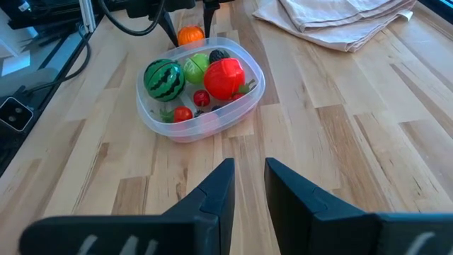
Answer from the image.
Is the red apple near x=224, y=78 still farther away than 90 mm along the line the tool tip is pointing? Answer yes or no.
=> Yes.
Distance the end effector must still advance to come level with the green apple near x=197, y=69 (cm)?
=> 23.0 cm.
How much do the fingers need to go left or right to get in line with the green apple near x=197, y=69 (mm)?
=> Left: 57 mm.
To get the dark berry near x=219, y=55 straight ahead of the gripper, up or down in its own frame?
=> Up.
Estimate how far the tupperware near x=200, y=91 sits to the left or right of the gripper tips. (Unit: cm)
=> Left: 5.4 cm.
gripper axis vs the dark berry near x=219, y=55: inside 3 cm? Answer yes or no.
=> No.
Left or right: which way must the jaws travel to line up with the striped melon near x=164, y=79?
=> Left.
